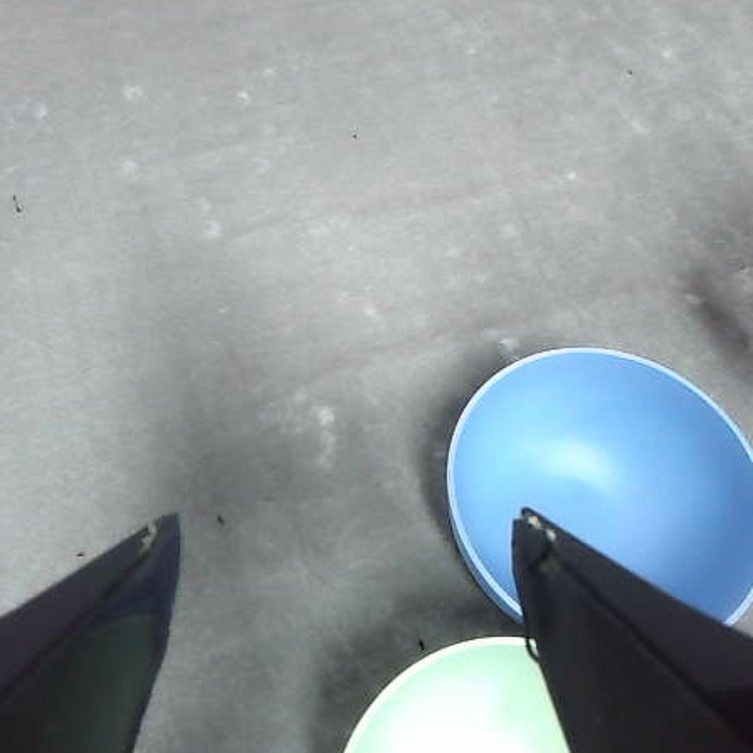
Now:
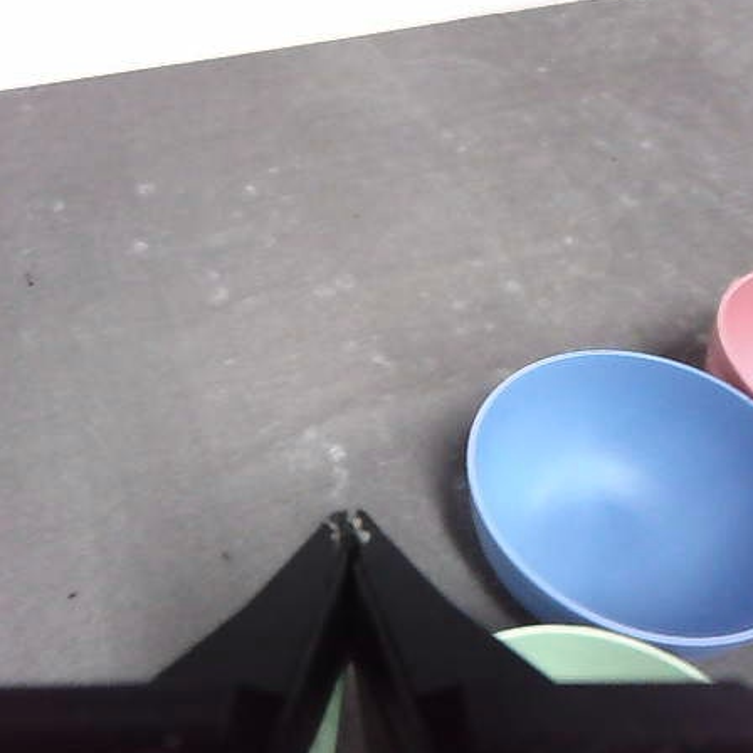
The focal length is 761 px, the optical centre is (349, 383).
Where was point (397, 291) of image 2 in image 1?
[392, 233]
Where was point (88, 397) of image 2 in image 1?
[84, 346]
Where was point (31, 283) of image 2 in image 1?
[18, 209]
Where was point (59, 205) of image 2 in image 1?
[43, 111]
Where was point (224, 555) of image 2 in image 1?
[219, 518]
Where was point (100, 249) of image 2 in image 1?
[87, 169]
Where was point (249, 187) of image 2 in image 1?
[243, 94]
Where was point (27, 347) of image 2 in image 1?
[20, 286]
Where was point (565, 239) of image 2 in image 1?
[568, 174]
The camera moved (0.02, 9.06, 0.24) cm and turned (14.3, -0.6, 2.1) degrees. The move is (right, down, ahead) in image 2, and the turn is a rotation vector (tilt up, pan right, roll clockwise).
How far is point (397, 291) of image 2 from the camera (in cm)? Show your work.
In image 1: (392, 233)
Lens distortion: small
Without the rotation = (392, 233) rotated by (-14.3, 0.6, -2.1) degrees = (397, 423)
Shift in y = 423 - 291 = 132 px
Pixels from centre = 423 - 383 = 40 px
Depth = (focal length × move down - pixels from centre × move ahead) / shift = (761 × 9.06 - 40 × 0.24) / 132 = (6894.66 - 9.6) / 132 = 6885.06 / 132 = 52.2 cm
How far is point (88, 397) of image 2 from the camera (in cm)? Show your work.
In image 1: (84, 346)
Lens distortion: small
Without the rotation = (84, 346) rotated by (-14.3, 0.6, -2.1) degrees = (90, 548)
Shift in y = 548 - 397 = 151 px
Pixels from centre = 548 - 383 = 165 px
Depth = (focal length × move down - pixels from centre × move ahead) / shift = (761 × 9.06 - 165 × 0.24) / 151 = (6894.66 - 39.6) / 151 = 6855.06 / 151 = 45.4 cm
